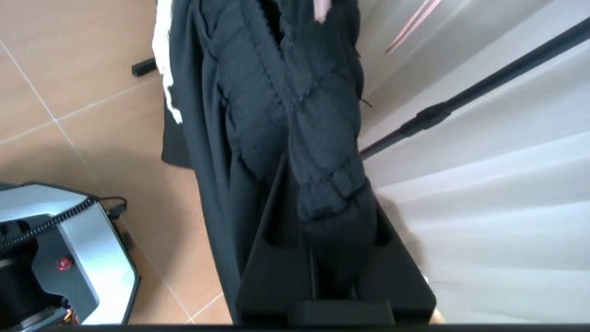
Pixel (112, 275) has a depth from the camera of seventy-six centimetres.
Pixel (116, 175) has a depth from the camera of one hundred six centimetres.
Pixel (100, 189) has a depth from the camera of one hundred three centimetres.
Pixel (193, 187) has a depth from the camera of one hundred fifteen centimetres.
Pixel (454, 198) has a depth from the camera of ninety-seven centimetres.
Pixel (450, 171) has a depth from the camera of ninety-two centimetres.
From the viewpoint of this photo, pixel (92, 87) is one hundred twelve centimetres away.
